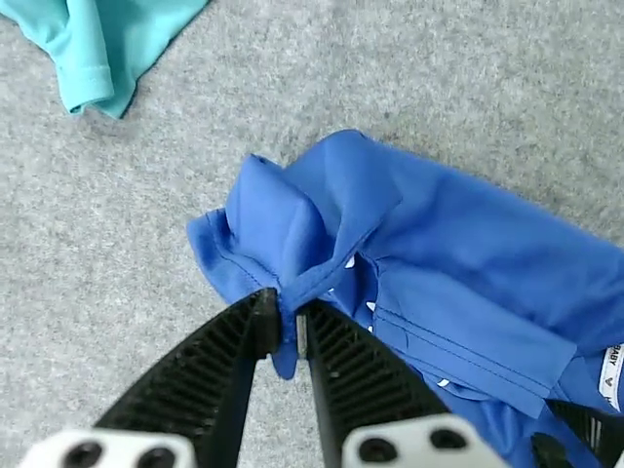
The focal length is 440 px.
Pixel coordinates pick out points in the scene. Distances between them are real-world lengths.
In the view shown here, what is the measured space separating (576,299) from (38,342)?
31.8 cm

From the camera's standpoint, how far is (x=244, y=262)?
23.6 cm

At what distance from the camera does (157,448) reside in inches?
2.84

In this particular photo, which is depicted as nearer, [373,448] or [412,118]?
[373,448]

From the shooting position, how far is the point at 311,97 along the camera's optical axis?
26.3 cm

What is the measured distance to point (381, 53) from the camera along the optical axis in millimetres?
261

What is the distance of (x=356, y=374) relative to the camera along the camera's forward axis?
96 mm

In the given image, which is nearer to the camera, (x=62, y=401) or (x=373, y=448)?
(x=373, y=448)

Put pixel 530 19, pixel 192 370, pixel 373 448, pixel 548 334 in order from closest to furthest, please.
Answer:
pixel 373 448, pixel 192 370, pixel 548 334, pixel 530 19

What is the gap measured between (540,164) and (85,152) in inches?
10.74

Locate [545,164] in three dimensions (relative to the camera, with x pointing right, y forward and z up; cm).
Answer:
(14.4, 26.1, 3.8)

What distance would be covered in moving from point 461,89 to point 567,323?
142 mm

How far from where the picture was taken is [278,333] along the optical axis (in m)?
0.124

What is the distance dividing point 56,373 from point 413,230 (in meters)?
0.238

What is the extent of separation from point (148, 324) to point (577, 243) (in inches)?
9.89

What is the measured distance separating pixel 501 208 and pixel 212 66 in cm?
18.5

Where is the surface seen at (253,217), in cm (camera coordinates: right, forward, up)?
(-2.3, 22.2, 0.6)

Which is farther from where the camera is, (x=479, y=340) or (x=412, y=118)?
(x=412, y=118)

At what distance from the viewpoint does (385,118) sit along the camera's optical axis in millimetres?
263

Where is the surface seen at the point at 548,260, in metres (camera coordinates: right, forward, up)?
(0.134, 0.241, -0.017)

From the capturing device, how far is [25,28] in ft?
0.835

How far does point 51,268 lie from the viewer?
27.8cm

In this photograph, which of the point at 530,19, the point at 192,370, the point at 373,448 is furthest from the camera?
the point at 530,19
